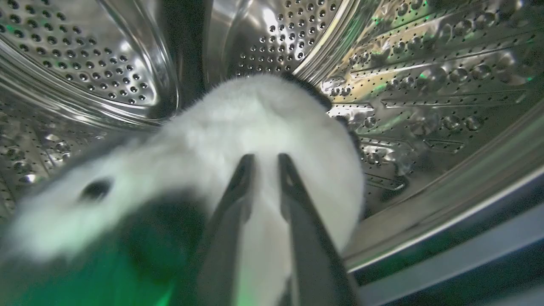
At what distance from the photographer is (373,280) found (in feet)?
0.38

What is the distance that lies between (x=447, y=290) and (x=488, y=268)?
0.069ft

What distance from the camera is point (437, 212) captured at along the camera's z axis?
4.46 inches

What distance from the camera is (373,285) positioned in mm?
115

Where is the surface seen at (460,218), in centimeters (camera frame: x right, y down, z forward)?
(9.8, 3.6, 10.2)

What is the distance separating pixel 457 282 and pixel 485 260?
0.02m

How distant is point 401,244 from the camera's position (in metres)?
0.12

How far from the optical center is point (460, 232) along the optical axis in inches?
3.95

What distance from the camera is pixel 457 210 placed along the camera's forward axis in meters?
0.10

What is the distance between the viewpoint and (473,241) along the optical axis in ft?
0.31

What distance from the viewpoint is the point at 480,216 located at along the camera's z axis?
96 millimetres

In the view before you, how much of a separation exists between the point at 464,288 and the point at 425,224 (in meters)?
0.03

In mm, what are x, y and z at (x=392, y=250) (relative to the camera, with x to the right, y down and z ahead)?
(70, 58, 116)

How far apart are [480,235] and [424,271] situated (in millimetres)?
32

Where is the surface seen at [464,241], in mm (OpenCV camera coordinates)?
(97, 46, 98)

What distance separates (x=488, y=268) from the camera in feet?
0.29

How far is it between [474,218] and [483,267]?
0.02 metres
